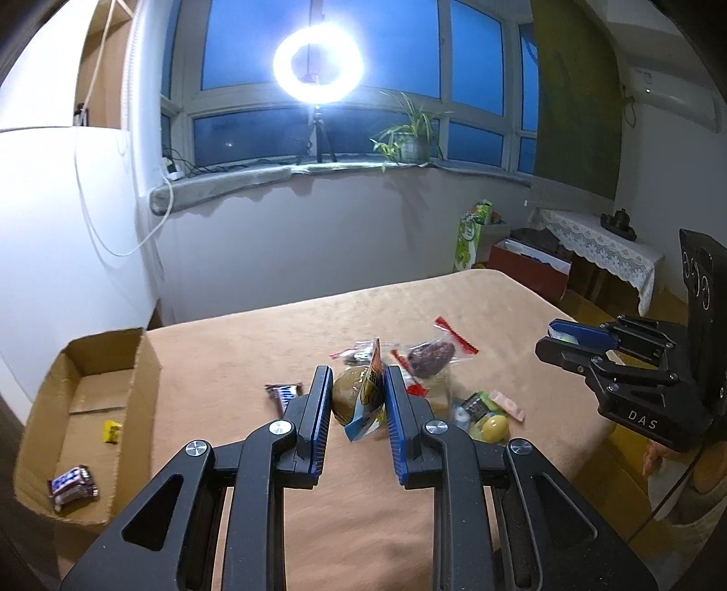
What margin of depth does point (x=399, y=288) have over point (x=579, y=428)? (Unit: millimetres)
275 mm
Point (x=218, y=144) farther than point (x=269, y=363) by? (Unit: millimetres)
848 mm
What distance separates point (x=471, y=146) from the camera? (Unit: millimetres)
1724 mm
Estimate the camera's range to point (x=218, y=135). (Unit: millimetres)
1155 mm
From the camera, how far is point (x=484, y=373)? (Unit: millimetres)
319 mm
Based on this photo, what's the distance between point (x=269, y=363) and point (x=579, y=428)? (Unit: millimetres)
391 mm
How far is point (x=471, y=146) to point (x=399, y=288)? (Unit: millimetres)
1845 mm
